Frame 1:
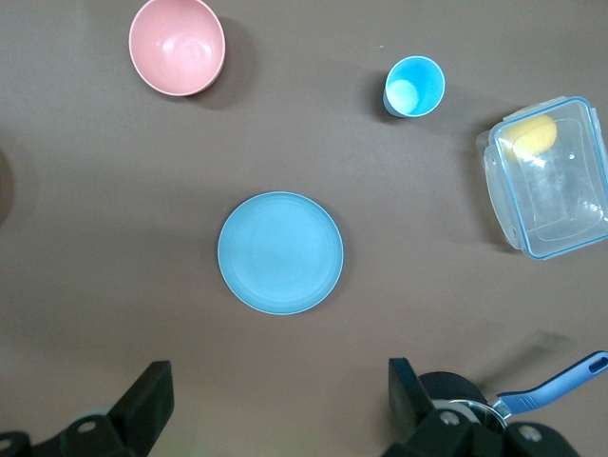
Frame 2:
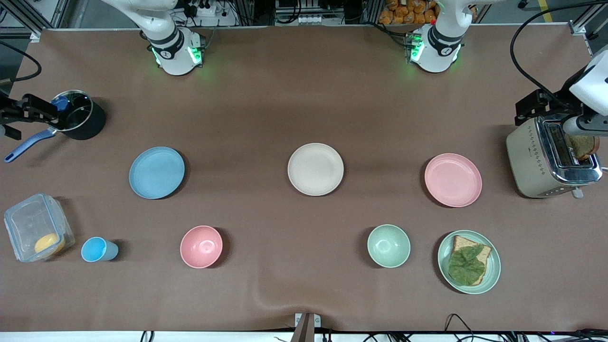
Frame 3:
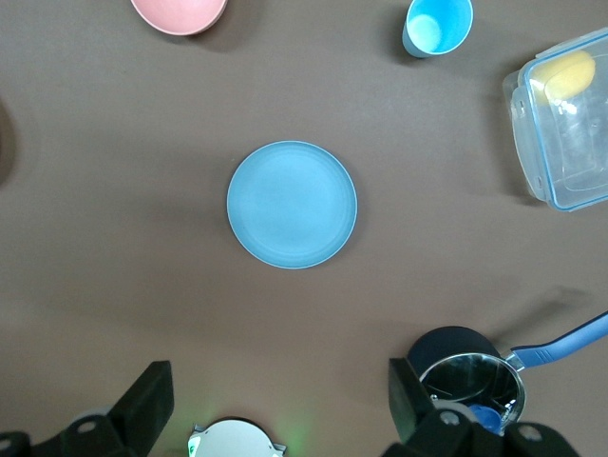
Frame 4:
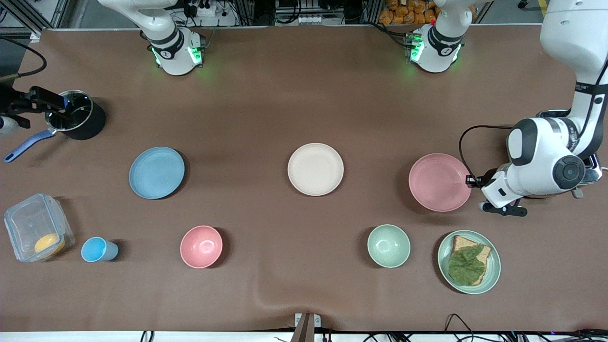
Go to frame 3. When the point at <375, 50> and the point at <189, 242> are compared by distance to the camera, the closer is the point at <375, 50>.
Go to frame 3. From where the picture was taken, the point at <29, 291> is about 0.658 meters away.
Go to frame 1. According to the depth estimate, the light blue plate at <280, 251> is 0.606 meters from the camera.
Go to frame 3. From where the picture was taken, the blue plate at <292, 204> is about 0.585 meters away.
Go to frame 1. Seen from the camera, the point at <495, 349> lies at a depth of 0.625 meters.
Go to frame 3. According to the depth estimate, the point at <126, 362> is 0.685 meters from the camera.
